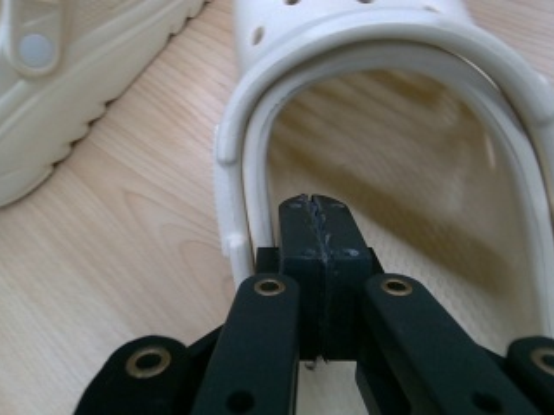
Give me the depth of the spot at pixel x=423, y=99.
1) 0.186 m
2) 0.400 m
1

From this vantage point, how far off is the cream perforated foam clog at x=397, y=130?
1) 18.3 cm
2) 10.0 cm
1

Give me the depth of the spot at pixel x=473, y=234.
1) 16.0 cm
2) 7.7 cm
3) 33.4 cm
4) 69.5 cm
1

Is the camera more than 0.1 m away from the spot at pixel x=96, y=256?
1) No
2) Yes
2

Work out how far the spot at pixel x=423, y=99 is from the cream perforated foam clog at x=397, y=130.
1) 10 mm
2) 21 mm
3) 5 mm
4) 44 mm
2

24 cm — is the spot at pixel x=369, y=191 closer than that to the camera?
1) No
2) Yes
2

